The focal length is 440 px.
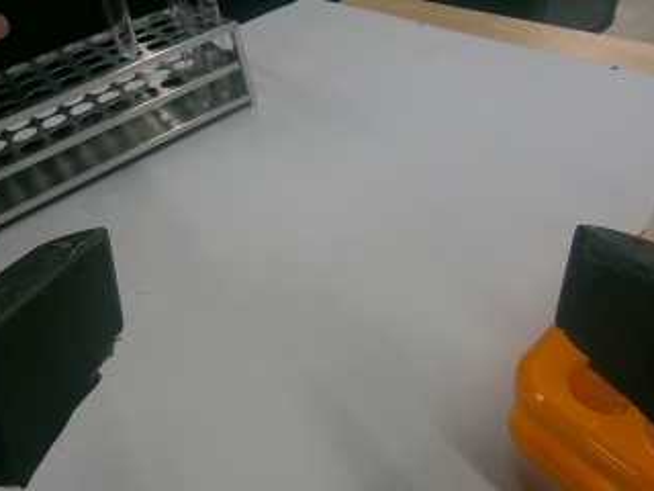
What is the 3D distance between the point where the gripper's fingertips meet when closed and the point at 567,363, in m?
0.085

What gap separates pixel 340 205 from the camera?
287 millimetres

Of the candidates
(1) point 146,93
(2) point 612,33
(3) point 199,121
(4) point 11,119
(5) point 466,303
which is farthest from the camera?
(2) point 612,33

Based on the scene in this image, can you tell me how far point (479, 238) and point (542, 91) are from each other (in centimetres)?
17.4

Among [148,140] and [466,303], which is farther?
[148,140]

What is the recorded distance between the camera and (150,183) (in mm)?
331

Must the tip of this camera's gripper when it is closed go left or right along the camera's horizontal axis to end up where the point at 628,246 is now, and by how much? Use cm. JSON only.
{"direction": "right", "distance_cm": 4.6}

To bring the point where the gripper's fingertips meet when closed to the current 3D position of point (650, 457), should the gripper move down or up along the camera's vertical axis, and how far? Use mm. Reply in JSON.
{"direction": "down", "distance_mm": 49}

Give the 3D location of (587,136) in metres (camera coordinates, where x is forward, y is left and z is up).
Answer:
(0.306, -0.175, 0.074)

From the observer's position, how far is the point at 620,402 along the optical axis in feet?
0.447

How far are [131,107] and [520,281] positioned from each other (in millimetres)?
297

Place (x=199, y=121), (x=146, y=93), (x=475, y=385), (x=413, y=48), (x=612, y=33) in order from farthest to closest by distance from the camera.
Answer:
(x=612, y=33) → (x=413, y=48) → (x=199, y=121) → (x=146, y=93) → (x=475, y=385)

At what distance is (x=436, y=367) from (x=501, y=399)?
29mm

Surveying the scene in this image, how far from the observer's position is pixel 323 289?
0.240 meters

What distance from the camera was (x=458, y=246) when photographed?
25.0 centimetres

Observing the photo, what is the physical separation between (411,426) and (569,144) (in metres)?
0.224

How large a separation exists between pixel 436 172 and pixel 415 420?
169 mm

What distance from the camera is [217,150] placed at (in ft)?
1.152

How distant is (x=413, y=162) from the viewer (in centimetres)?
31.0

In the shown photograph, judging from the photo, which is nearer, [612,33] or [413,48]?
[413,48]

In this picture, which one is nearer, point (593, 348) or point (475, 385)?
point (593, 348)

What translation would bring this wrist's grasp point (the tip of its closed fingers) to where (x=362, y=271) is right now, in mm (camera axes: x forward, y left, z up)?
(133, -16, -5)

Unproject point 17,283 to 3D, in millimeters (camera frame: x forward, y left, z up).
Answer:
(63, 46, -6)

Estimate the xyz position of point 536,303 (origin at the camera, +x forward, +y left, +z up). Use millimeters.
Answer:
(218, -101, -28)

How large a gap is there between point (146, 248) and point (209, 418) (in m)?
0.130

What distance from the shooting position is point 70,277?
0.228 feet

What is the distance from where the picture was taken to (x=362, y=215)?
27.7 centimetres
